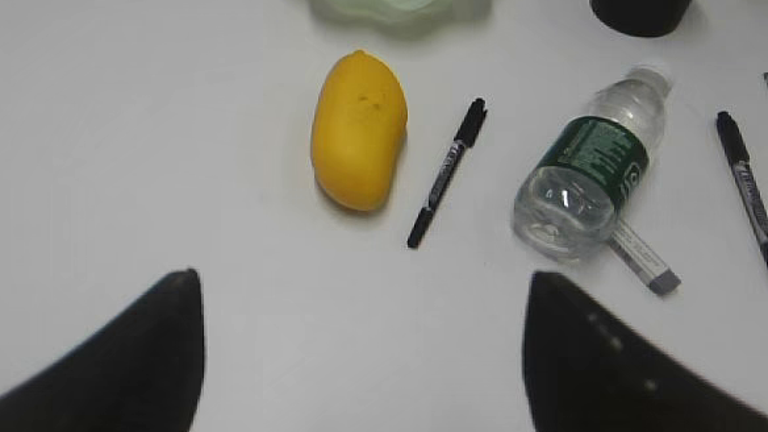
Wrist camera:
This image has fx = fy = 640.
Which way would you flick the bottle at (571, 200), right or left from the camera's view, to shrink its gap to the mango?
left

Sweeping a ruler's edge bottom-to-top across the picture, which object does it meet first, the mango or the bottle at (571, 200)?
the bottle

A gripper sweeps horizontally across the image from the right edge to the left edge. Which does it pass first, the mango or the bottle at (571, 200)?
the bottle

